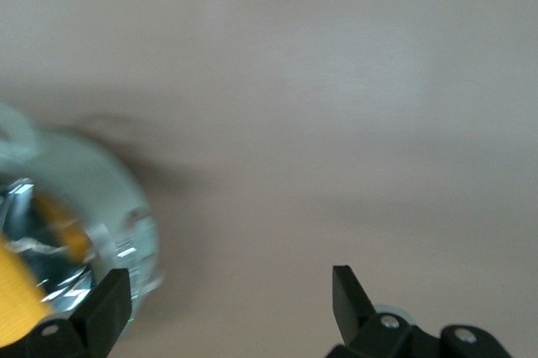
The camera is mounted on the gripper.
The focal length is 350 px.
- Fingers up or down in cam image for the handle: up
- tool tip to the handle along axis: 12 centimeters
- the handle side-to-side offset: 18 centimeters to the left
